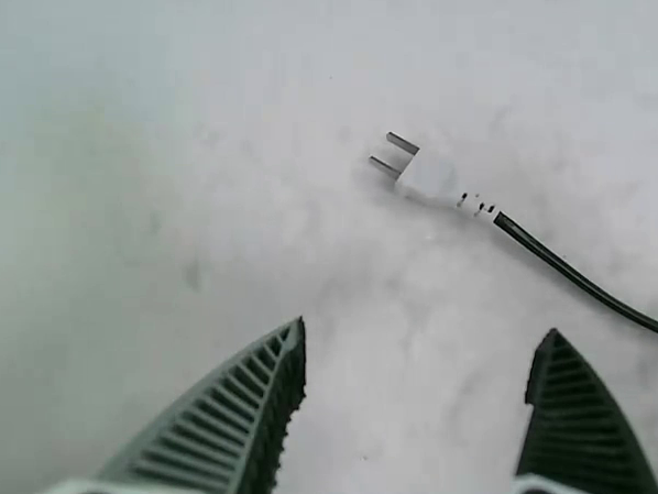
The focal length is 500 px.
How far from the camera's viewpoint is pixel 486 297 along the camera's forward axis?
16.9 cm

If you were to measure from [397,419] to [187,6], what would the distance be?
17.1cm

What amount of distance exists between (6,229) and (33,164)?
0.025m

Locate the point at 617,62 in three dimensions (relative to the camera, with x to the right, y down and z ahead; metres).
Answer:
(0.106, -0.068, 0.185)

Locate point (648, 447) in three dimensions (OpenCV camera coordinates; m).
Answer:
(0.100, 0.063, 0.159)

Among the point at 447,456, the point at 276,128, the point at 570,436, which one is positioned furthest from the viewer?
the point at 276,128

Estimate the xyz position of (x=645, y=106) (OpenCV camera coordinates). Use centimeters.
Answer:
(11.4, -5.1, 18.2)

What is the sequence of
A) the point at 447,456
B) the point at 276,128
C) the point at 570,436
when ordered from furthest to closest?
the point at 276,128 → the point at 447,456 → the point at 570,436

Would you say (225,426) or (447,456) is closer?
(225,426)

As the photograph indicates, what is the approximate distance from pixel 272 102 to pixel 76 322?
103 millimetres

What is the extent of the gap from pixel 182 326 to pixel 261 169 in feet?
0.200

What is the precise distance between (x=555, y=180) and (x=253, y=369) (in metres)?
0.128

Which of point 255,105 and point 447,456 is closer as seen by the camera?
point 447,456

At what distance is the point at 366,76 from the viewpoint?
0.186 meters

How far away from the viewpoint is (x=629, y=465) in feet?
0.271

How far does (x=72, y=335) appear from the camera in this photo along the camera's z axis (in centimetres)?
16.9

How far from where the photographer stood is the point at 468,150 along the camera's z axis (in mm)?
180

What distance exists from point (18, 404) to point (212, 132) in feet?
0.370

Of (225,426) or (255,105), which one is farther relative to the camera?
(255,105)

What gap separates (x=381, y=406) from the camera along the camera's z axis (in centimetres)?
16.2

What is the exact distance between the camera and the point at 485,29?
0.620 ft

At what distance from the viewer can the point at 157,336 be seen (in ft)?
0.550

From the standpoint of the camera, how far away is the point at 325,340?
6.56 inches
